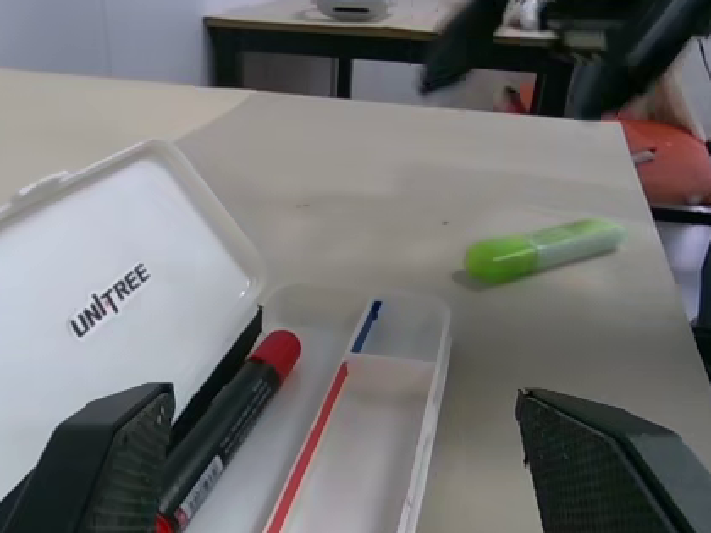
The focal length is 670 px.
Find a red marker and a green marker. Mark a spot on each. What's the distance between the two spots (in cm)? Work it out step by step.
Red marker: pixel (195, 466), depth ≈ 21.1 cm
Green marker: pixel (496, 261), depth ≈ 35.5 cm
Offset in the image plane ≈ 16.2 cm
Depth offset = 35.5 - 21.1 = 14.4 cm
Straight-line distance = √(offset in the image plane² + depth offset²) = √(16.2² + 14.4²) = 21.7 cm
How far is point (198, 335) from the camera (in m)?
0.265
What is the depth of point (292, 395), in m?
0.270
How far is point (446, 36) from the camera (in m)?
0.285
